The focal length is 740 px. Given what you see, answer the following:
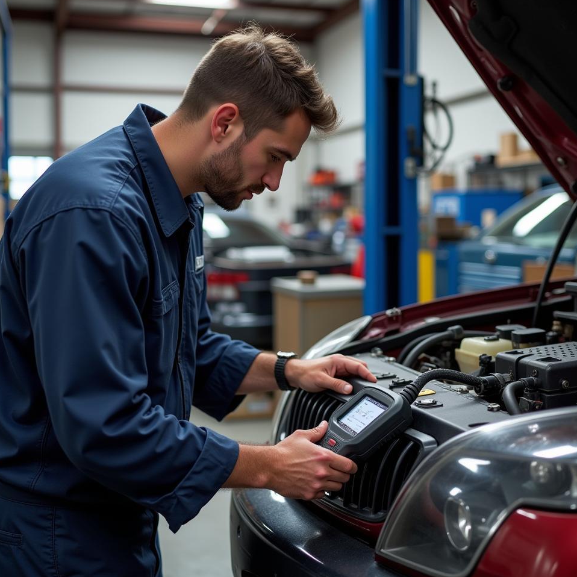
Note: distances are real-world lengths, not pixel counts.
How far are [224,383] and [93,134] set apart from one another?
44.9ft

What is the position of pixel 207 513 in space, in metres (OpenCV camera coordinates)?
(-0.33, 0.92, 3.00)

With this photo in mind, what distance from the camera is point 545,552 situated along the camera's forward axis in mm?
958

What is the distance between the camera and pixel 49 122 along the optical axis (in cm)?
1436

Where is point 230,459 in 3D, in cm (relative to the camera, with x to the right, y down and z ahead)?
(-10, 28, 121)

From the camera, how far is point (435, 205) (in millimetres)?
9525

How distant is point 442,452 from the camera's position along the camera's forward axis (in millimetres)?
1133

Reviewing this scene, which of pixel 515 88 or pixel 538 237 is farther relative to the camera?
pixel 538 237

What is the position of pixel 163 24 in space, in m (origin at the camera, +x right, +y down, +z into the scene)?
(-2.32, -4.91, 13.73)

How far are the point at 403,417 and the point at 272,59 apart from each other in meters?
0.69

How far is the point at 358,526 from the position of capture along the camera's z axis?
51.8 inches

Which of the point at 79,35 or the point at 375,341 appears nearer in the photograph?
the point at 375,341

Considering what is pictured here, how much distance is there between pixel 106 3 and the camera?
41.9 feet

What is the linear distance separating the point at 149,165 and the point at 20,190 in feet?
46.6

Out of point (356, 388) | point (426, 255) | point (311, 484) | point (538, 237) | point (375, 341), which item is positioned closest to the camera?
point (311, 484)

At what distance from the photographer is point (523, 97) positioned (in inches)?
71.2

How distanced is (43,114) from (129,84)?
1.77 metres

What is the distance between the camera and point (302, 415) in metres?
1.65

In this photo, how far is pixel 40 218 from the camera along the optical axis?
116cm

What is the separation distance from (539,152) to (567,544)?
1222mm

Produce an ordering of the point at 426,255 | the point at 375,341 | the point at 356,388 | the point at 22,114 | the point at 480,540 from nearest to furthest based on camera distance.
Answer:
the point at 480,540, the point at 356,388, the point at 375,341, the point at 426,255, the point at 22,114

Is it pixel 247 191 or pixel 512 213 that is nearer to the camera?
pixel 247 191

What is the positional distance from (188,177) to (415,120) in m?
2.66
